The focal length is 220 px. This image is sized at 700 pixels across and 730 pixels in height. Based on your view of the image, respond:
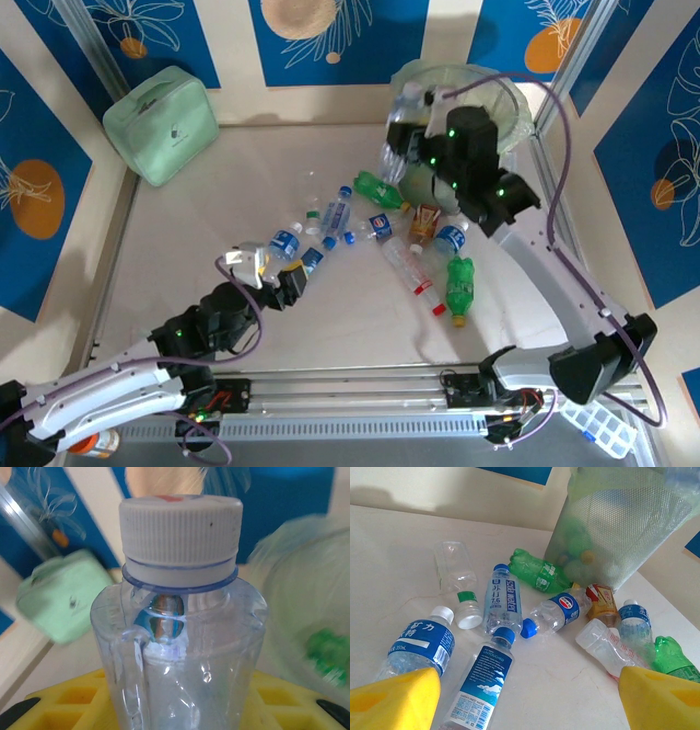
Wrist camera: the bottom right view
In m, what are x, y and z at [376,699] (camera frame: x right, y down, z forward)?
(-0.049, 0.034, 0.071)

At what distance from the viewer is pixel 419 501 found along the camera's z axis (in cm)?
54.2

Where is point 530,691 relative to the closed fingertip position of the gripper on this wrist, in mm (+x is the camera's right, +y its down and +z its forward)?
(6, 96, 207)

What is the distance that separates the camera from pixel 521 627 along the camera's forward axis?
1.043 ft

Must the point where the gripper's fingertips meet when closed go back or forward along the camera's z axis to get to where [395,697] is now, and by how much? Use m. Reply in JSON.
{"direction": "back", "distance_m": 0.026}

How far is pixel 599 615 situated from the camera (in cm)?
41.1

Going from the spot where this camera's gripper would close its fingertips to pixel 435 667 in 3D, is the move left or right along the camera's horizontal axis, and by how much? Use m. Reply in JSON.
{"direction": "left", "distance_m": 0.099}

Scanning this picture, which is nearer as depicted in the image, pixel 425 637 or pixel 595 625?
pixel 425 637

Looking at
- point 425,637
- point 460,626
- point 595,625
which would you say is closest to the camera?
point 425,637

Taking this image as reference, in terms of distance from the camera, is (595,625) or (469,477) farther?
(469,477)

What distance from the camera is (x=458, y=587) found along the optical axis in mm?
340

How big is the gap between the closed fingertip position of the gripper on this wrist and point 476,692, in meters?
0.152

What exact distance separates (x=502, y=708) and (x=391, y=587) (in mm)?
256

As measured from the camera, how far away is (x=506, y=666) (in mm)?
256

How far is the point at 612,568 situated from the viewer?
45.5 cm

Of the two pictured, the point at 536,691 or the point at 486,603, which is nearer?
the point at 536,691

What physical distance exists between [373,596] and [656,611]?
2.114ft

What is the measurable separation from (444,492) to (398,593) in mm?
336

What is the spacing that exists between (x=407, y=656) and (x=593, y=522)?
14.67 inches

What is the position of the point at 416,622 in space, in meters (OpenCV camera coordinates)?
(-0.127, 0.029, 0.250)

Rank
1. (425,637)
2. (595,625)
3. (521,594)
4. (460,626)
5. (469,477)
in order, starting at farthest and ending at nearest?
(469,477) > (521,594) > (595,625) > (460,626) > (425,637)

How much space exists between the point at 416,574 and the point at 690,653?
617 millimetres

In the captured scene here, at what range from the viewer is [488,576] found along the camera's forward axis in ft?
1.474

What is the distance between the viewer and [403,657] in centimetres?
22.0

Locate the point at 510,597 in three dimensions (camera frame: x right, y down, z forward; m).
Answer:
(-0.024, -0.002, 0.339)

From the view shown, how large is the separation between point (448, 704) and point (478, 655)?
0.061 m

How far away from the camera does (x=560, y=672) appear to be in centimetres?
33.9
